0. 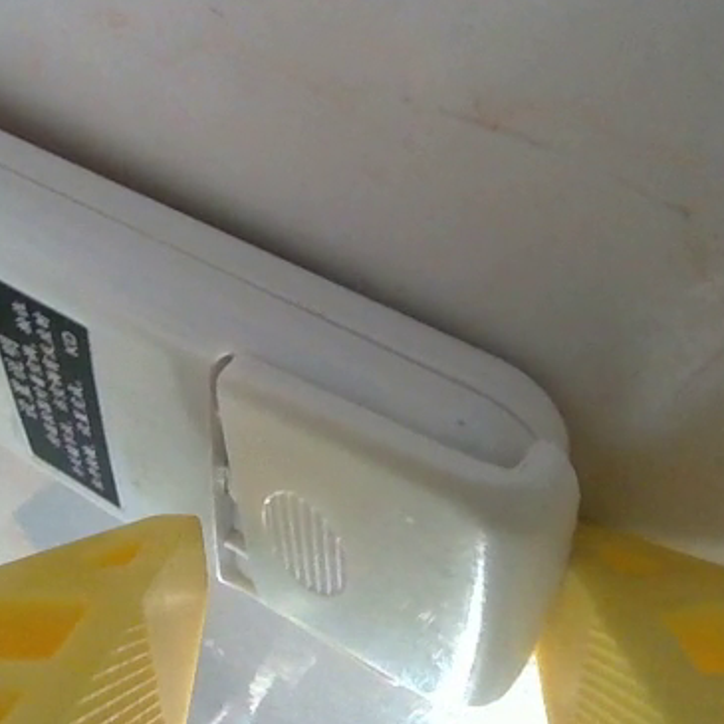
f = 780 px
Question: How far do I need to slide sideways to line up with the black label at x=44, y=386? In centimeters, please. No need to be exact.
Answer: 4 centimetres to the left

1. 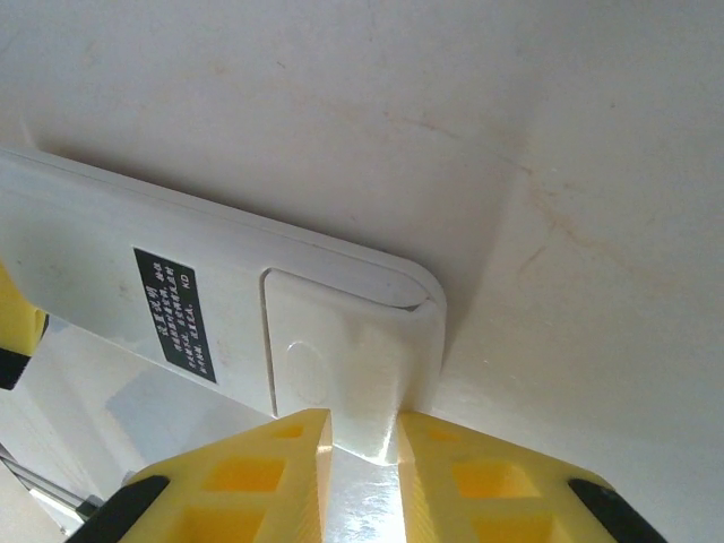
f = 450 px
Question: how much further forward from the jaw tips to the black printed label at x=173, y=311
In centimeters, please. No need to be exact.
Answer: 2 centimetres

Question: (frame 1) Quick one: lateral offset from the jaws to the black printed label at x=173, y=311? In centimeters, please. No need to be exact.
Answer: 5 centimetres to the left

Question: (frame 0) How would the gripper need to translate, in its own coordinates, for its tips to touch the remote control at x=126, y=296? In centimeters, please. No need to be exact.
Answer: 3 centimetres to the left, then 3 centimetres up, then 0 centimetres forward

